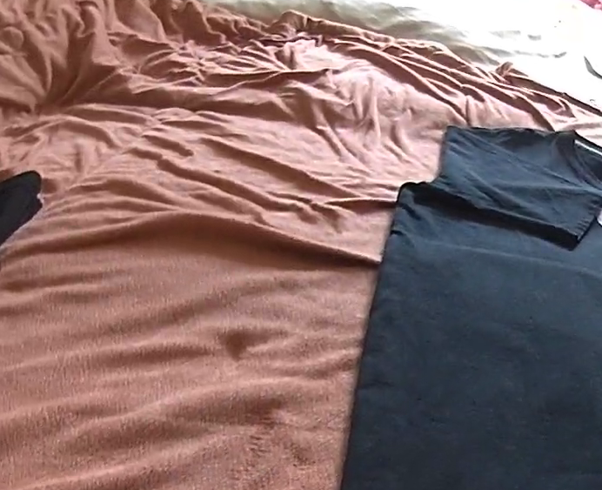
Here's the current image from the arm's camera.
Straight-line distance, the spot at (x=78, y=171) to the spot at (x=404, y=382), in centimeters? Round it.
42 centimeters

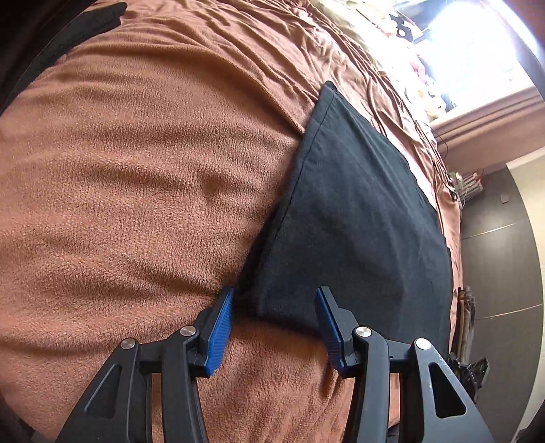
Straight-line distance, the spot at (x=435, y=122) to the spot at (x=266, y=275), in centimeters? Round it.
196 centimeters

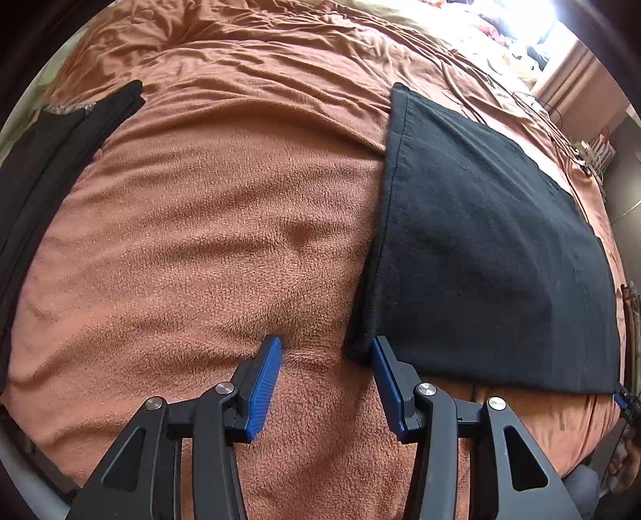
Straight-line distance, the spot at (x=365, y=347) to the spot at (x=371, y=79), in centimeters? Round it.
38 centimeters

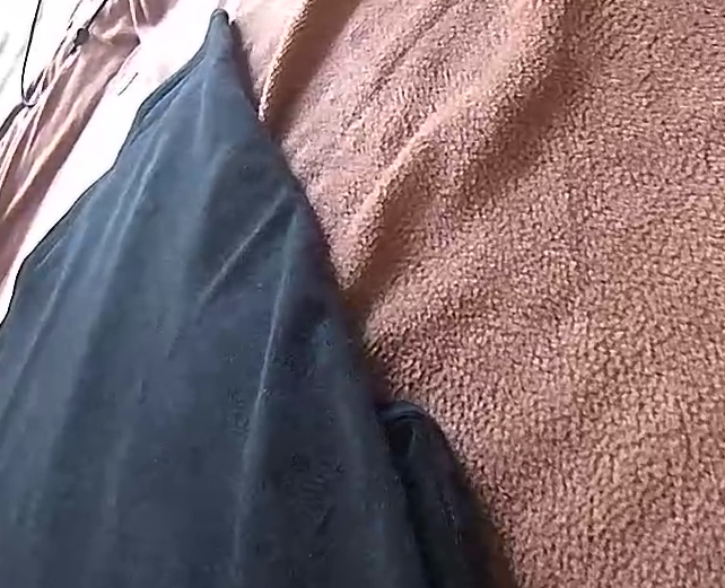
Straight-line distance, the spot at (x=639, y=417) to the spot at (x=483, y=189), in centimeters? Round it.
8 centimeters

